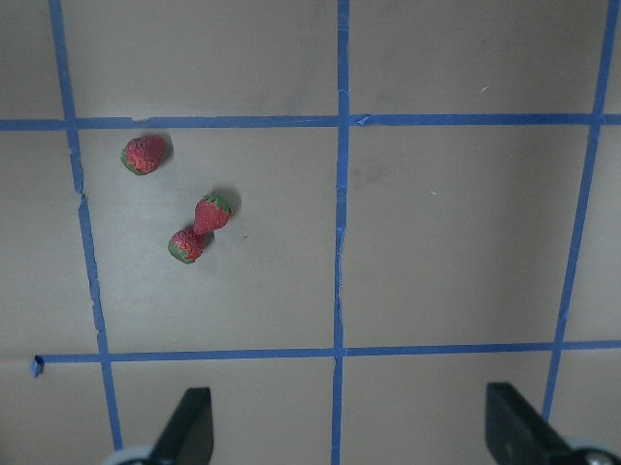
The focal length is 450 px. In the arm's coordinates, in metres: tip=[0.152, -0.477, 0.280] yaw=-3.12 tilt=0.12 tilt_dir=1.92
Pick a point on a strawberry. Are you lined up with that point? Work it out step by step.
Strawberry: pixel (143, 152)
Going straight down, the gripper lands at: (314, 230)
Gap right in the picture ≈ -0.145 m
Gap up in the picture ≈ 0.080 m
Picture right, in the arm's axes = (cos(yaw), sin(yaw)) = (cos(-3.12), sin(-3.12)) = (-1.000, -0.022)
Picture up, in the arm's axes = (-sin(yaw), cos(yaw)) = (0.022, -1.000)
Move = gap right · picture right + gap up · picture up = -0.145 · (-1.000, -0.022) + 0.080 · (0.022, -1.000) = (0.147, -0.077) m
New position = tip + move = (0.152, -0.477) + (0.147, -0.077) = (0.299, -0.554) m
Length of the move = √(0.147² + (-0.077)²) = 0.166 m
Lined up (within 0.02 m)? 0.166 ≥ 0.02, so no
